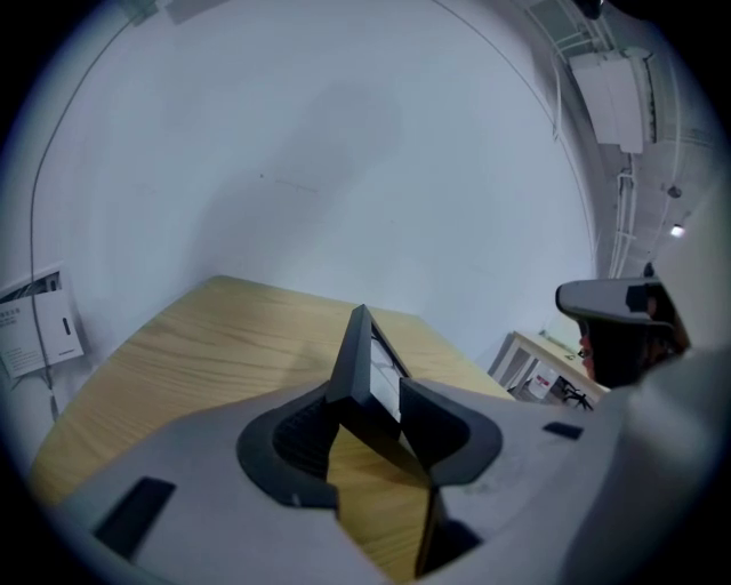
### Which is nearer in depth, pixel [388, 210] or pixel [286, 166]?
Pixel [286, 166]

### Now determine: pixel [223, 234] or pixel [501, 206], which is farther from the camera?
Pixel [501, 206]

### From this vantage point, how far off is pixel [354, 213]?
39.0 centimetres

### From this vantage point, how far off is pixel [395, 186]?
39.5 centimetres

